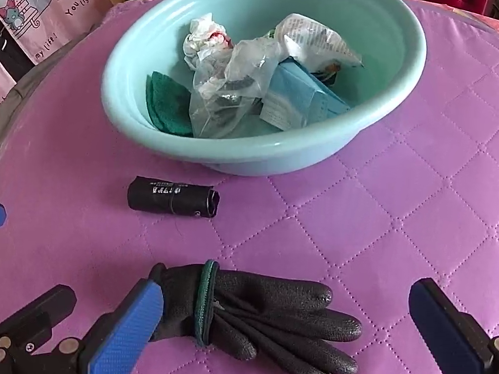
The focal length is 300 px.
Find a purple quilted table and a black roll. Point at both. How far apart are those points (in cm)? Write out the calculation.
Purple quilted table: at (464, 197), depth ≈ 22.3 cm
Black roll: at (173, 196), depth ≈ 23.0 cm
Offset across the image ≈ 24.1 cm
Depth offset = 23.0 - 22.3 = 0.7 cm
Distance = sqrt(offset across the image^2 + depth offset^2) = sqrt(24.1^2 + 0.7^2) = 24.1 cm
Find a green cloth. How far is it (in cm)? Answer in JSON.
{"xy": [166, 102], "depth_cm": 24.9}
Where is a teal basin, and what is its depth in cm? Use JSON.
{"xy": [391, 90], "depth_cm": 16.3}
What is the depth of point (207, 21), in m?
0.271
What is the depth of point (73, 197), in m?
0.266
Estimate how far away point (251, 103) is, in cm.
22.7
